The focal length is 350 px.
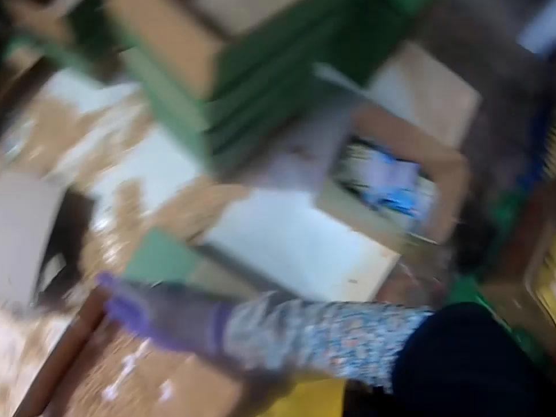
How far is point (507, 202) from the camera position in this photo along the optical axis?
1.327 metres

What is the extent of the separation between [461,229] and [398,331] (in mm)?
1251

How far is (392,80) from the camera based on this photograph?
2.510 feet

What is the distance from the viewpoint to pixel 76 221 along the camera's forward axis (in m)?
0.625

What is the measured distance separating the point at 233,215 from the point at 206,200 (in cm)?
6.1

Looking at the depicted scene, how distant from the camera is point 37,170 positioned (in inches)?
25.81

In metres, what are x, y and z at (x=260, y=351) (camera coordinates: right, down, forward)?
(-0.015, 0.136, 0.314)

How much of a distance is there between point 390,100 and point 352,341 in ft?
2.017

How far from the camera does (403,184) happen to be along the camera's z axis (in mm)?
673

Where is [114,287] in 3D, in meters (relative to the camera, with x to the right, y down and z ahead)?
(-0.178, 0.088, 0.350)

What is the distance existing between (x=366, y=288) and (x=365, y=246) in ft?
0.277

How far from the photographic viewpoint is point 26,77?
24.90 inches

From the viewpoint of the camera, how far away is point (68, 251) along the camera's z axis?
0.606 m

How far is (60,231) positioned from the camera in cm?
59.0

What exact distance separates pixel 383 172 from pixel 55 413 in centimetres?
69.6

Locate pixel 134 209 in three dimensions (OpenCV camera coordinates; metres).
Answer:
(-0.283, 0.004, 0.655)

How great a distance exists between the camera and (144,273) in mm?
503

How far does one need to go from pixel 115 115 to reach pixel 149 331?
1.846 feet
